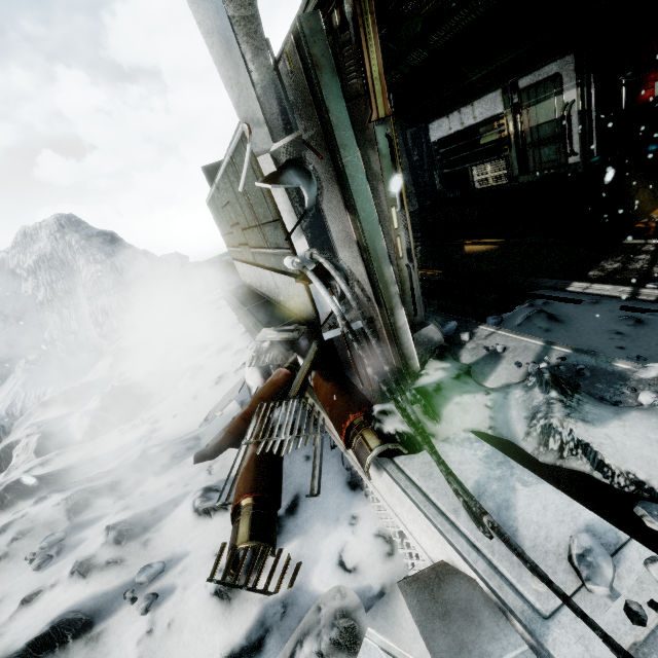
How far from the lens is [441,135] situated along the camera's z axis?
11.7 meters

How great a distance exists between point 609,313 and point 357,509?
337cm

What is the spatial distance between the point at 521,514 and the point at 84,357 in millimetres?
12727

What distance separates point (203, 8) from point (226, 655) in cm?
322

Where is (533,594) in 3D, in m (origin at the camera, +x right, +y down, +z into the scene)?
(0.83, 1.09, 1.35)

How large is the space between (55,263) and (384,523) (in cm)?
1515

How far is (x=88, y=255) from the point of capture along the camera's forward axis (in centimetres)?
1258

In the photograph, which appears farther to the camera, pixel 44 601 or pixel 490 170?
pixel 490 170

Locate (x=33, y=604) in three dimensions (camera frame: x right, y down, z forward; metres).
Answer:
(-1.95, 1.81, 2.17)

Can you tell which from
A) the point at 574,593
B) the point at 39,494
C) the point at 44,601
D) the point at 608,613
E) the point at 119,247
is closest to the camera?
the point at 608,613

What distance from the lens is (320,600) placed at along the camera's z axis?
1866mm

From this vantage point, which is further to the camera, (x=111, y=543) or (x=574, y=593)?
(x=111, y=543)

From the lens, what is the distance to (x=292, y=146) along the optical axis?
2.13 m

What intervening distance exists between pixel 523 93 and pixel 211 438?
36.7ft

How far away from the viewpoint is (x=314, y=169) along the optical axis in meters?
2.85

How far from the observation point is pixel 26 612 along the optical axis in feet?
7.00

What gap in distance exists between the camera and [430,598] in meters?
1.46

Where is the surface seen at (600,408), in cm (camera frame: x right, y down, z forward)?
(162, 47, 196)

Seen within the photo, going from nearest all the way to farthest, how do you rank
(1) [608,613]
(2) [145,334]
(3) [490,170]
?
(1) [608,613] → (2) [145,334] → (3) [490,170]

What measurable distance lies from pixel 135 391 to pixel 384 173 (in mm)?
5669

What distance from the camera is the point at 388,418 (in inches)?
90.0

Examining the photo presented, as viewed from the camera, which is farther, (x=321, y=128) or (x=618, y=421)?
(x=321, y=128)

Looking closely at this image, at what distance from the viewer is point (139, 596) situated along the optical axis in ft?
7.02
